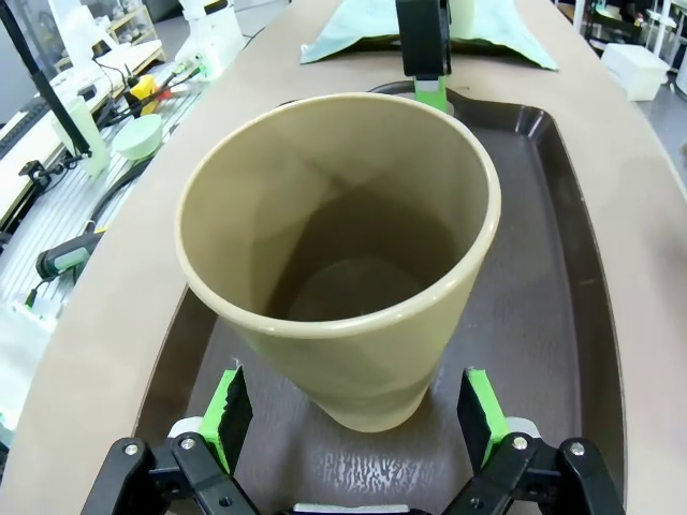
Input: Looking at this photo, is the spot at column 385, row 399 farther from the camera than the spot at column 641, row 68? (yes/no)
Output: No.
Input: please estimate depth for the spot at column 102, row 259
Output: 13.0 inches.
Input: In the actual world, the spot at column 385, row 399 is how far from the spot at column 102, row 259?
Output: 12.9 inches.
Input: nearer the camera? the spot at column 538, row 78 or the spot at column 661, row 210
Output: The spot at column 661, row 210.
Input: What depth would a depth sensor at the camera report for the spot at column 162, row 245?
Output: 12.9 inches.
